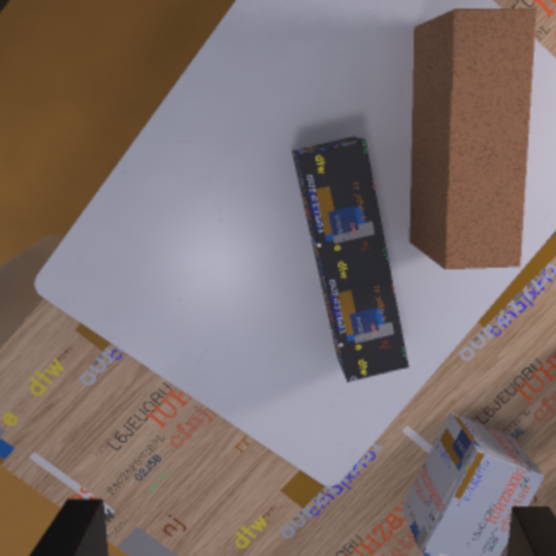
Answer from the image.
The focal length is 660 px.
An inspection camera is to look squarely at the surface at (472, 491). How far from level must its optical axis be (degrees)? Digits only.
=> 90
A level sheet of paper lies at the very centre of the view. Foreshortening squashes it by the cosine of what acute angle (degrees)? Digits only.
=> 15
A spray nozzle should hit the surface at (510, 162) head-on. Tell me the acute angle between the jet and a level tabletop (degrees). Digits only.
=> 90
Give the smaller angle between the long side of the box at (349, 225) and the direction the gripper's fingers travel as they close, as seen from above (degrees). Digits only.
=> 77
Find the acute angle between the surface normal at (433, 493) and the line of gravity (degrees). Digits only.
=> 90
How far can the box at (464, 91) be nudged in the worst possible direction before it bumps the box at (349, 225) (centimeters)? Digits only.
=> 2.8
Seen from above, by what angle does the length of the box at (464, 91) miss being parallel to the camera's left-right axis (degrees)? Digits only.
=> 89
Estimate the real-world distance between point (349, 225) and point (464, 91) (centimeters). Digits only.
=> 12.0
